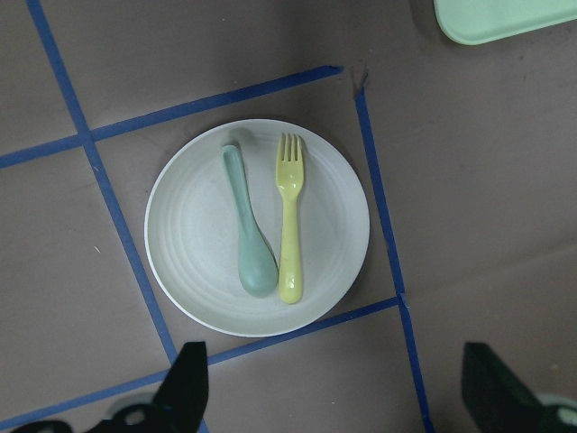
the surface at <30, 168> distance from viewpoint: 31.6 centimeters
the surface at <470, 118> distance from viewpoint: 36.8 centimeters
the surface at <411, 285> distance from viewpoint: 39.5 centimeters
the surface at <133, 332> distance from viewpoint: 35.9 centimeters
